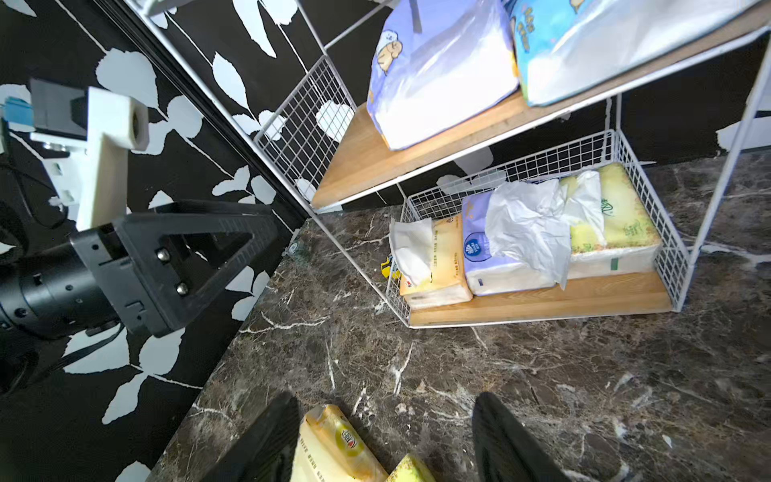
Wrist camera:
[INFO] Wrist-cam up/down from the gripper axis toward the pale yellow tissue pack at pixel x=333, y=456: down
[INFO] the pale yellow tissue pack at pixel x=333, y=456 L/R of the gripper: left
[INFO] forward distance from the fingertips along the tool axis to the pale yellow tissue pack at pixel x=333, y=456 (cm): 11.6
